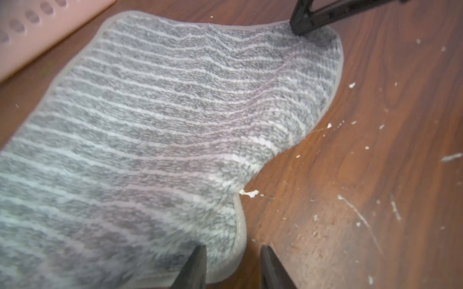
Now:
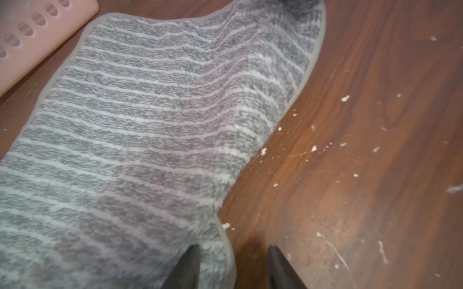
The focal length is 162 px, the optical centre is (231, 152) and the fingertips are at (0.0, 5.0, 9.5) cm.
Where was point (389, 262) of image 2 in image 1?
[401, 218]
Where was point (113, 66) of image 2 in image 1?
[132, 61]
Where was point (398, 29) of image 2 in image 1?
[389, 32]
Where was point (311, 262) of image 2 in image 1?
[335, 221]
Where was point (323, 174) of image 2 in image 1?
[339, 147]
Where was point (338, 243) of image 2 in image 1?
[358, 204]
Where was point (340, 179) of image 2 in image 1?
[354, 151]
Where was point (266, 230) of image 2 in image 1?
[293, 195]
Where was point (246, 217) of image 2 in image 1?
[273, 185]
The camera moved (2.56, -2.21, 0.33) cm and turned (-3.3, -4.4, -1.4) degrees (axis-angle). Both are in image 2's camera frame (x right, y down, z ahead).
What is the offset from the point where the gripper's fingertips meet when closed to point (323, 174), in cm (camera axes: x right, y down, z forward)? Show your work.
Match in image 1: (339, 147)
Lens distortion: small
With the camera's turn undone = (339, 147) rotated by (3.3, 4.4, 1.4) degrees = (359, 140)
Parallax in x = 359 − 323 = 36 px
Pixels from centre = 359 − 231 = 128 px
Depth = (focal length × move right − pixels from centre × move ahead) ÷ parallax = (162 × 2.56 − 128 × 0.33) ÷ 36 = (414.72 − 42.24) ÷ 36 = 372.48 ÷ 36 = 10.3 cm
Right of the camera = (x − centre x) × depth ÷ focal length = (323 − 231) × 10.3 ÷ 162 = 5.8 cm
Down from the camera = (y − centre y) × depth ÷ focal length = (174 − 152) × 10.3 ÷ 162 = 1.4 cm
Offset = (right, down, depth) − fingertips = (5.8, 1.4, 10.3) − (0.0, 5.0, 9.5) = (5.8, -3.6, 0.8) cm
Would the fingertips close on that exact spot? no
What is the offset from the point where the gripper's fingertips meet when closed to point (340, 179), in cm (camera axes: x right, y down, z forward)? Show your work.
Match in image 1: (354, 151)
Lens distortion: small
With the camera's turn undone = (354, 151) rotated by (3.3, 4.4, 1.4) degrees = (375, 145)
Parallax in x = 375 − 340 = 35 px
Pixels from centre = 375 − 231 = 144 px
Depth = (focal length × move right − pixels from centre × move ahead) ÷ parallax = (162 × 2.56 − 144 × 0.33) ÷ 35 = (414.72 − 47.52) ÷ 35 = 367.2 ÷ 35 = 10.5 cm
Right of the camera ≈ 7.1 cm
Down from the camera ≈ 1.6 cm
Offset = (right, down, depth) − fingertips = (7.1, 1.6, 10.5) − (0.0, 5.0, 9.5) = (7.1, -3.4, 1.0) cm
Would the fingertips close on that exact spot? no
